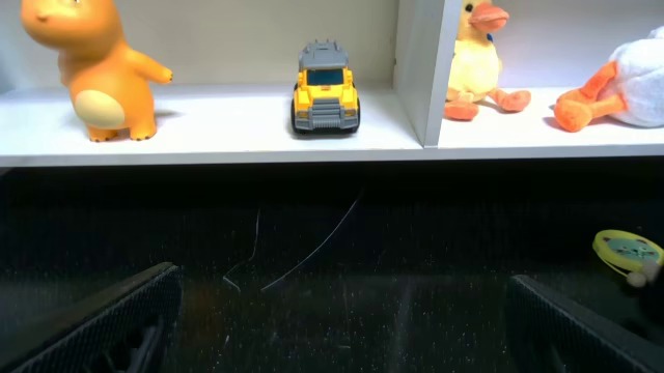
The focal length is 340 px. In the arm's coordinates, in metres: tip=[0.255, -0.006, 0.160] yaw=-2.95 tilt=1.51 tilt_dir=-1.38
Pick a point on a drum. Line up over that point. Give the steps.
Drum: at (626, 249)
Going straight down, the gripper lands: below the picture
Offset right in the picture ≈ 0.247 m
Offset up in the picture ≈ 0.172 m
Picture right, in the arm's axes = (cos(yaw), sin(yaw)) = (cos(-2.95), sin(-2.95)) = (-0.982, -0.190)
Picture up, in the arm's axes = (-sin(yaw), cos(yaw)) = (0.190, -0.982)
Move = offset right * picture right + offset up * picture up = 0.247 * (-0.982, -0.190) + 0.172 * (0.190, -0.982) = (-0.210, -0.216) m
Target = tip + move = (0.255, -0.006) + (-0.210, -0.216) = (0.045, -0.222) m
Distance to move = sqrt((-0.210)^2 + (-0.216)^2) = 0.301 m
Already lined up (within 0.02 m)? 0.301 >= 0.02, so no
